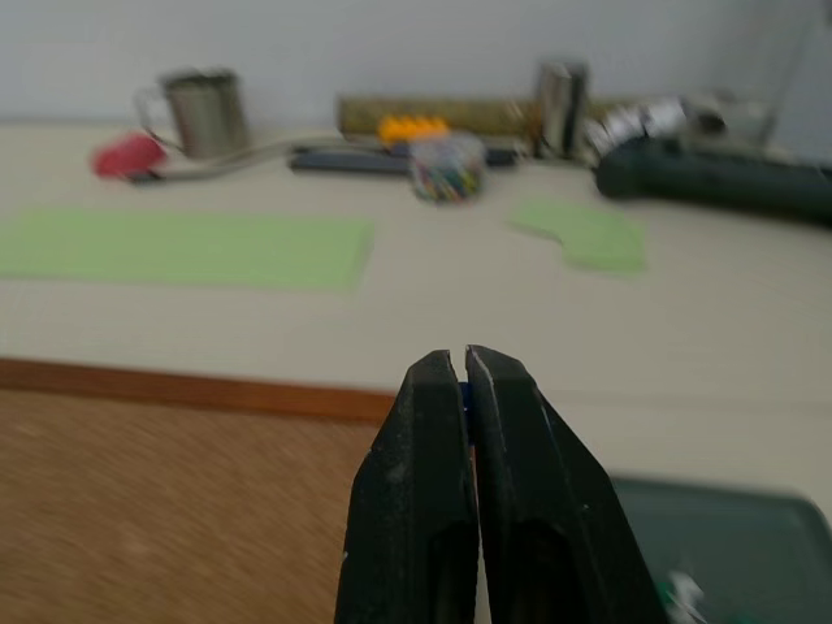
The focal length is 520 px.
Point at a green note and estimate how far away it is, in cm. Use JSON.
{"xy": [602, 241], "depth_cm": 38.0}
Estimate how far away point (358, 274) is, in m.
0.342
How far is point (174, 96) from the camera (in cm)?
47.5
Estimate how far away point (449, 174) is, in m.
0.413
